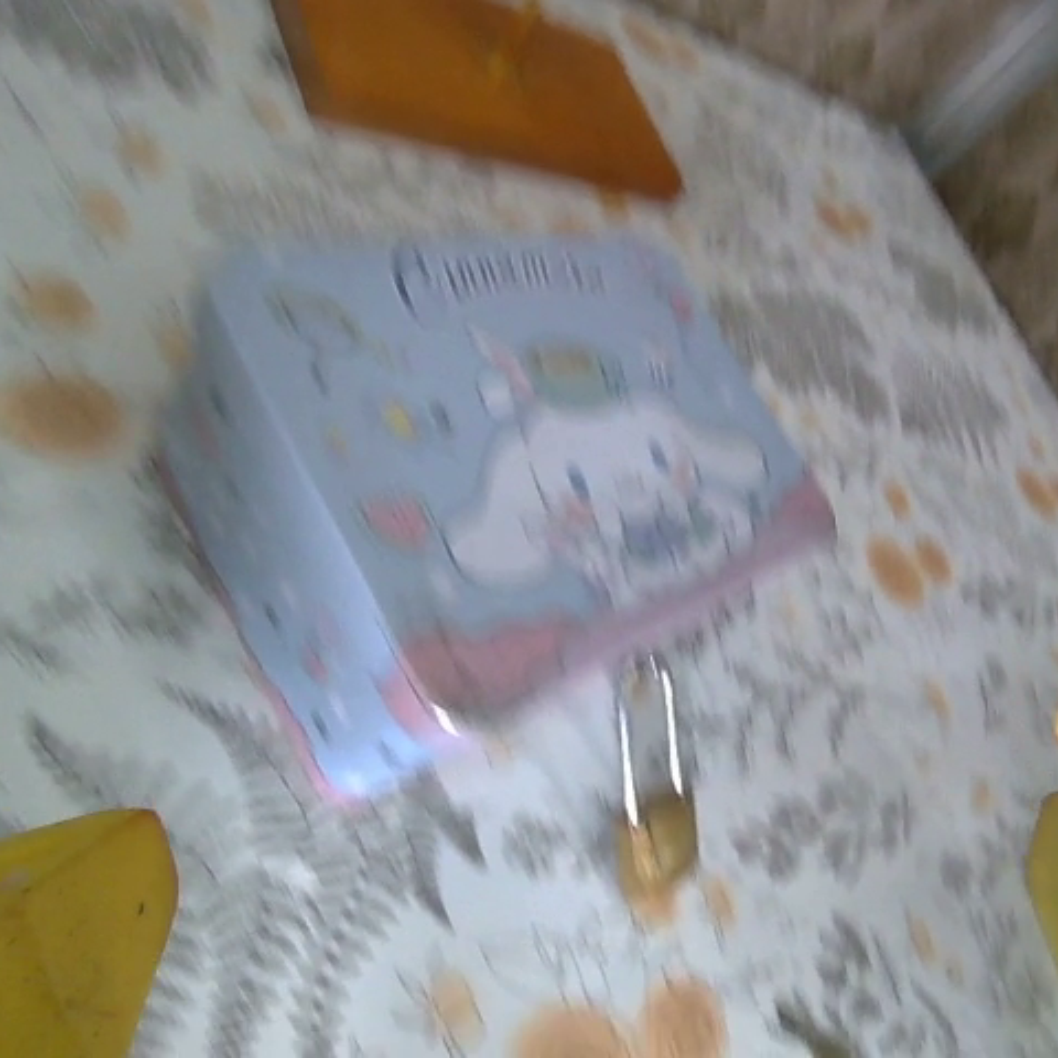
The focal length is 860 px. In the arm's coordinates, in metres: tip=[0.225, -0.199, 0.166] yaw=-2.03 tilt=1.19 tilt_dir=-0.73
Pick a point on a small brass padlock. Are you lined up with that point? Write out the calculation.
Small brass padlock: at (655, 836)
Where the gripper would land if lowered vertically: (234, 1018)
Gap right in the image ≈ 0.105 m
Gap up in the image ≈ 0.053 m
Image right, in the arm's axes = (cos(yaw), sin(yaw)) = (cos(-2.03), sin(-2.03)) = (-0.443, -0.896)
Image up, in the arm's axes = (-sin(yaw), cos(yaw)) = (0.896, -0.443)
Move = gap right * image right + gap up * image up = 0.105 * (-0.443, -0.896) + 0.053 * (0.896, -0.443) = (0.001, -0.118) m
Target = tip + move = (0.225, -0.199) + (0.001, -0.118) = (0.226, -0.317) m
Length of the move = sqrt(0.001^2 + (-0.118)^2) = 0.118 m
Lined up (within 0.02 m)? 0.118 >= 0.02, so no
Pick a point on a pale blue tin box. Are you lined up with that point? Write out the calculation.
Pale blue tin box: at (470, 468)
Where the gripper would land if lowered vertically: (234, 1018)
Gap right in the image ≈ 0.010 m
Gap up in the image ≈ 0.111 m
Image right, in the arm's axes = (cos(yaw), sin(yaw)) = (cos(-2.03), sin(-2.03)) = (-0.443, -0.896)
Image up, in the arm's axes = (-sin(yaw), cos(yaw)) = (0.896, -0.443)
Move = gap right * image right + gap up * image up = 0.010 * (-0.443, -0.896) + 0.111 * (0.896, -0.443) = (0.095, -0.058) m
Target = tip + move = (0.225, -0.199) + (0.095, -0.058) = (0.320, -0.257) m
Length of the move = sqrt(0.095^2 + (-0.058)^2) = 0.111 m
Lined up (within 0.02 m)? 0.111 >= 0.02, so no
